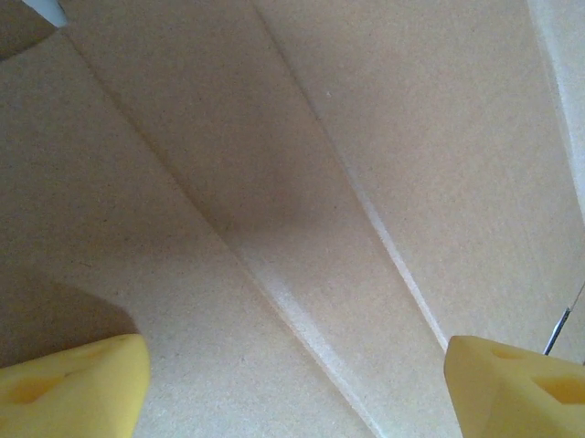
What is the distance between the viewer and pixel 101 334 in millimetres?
92

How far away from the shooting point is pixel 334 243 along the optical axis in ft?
0.431

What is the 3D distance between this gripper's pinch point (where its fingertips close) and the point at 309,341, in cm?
3.6

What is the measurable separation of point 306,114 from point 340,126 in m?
0.015

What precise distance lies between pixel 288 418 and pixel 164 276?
6.8 centimetres

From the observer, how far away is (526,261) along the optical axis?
21.2cm

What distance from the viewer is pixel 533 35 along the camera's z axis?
0.201 m

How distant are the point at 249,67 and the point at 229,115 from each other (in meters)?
0.017

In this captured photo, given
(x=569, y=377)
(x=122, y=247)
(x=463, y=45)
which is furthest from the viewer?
(x=463, y=45)

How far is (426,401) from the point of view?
16.7 centimetres

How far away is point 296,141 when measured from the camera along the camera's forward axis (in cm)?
12.0

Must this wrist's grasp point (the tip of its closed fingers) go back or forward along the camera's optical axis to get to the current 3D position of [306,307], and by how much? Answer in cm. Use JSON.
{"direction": "forward", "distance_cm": 3.3}

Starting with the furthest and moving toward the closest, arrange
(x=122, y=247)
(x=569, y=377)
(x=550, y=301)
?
1. (x=550, y=301)
2. (x=122, y=247)
3. (x=569, y=377)

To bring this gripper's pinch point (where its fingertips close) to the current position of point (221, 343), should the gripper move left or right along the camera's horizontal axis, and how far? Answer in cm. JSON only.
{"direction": "left", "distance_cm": 2.2}

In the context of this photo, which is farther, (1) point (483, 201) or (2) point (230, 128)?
(1) point (483, 201)

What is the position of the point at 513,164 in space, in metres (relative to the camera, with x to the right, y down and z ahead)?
(0.123, -0.031, 0.198)

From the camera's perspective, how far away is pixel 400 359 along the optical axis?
0.155 m

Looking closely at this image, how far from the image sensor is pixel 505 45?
7.35 inches

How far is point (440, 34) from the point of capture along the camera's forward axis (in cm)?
15.7

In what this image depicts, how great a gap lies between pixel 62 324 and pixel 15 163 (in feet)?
0.128

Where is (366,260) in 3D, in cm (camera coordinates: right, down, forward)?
(2.9, 1.5, 14.1)

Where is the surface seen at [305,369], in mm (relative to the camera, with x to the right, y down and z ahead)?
(5, 53, 128)

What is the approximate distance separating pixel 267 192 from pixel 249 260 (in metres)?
0.022

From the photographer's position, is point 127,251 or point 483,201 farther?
point 483,201

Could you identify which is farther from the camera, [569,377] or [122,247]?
[122,247]

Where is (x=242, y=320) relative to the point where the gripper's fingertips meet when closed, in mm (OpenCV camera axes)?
(-16, -3, 19)

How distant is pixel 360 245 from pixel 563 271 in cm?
19.0
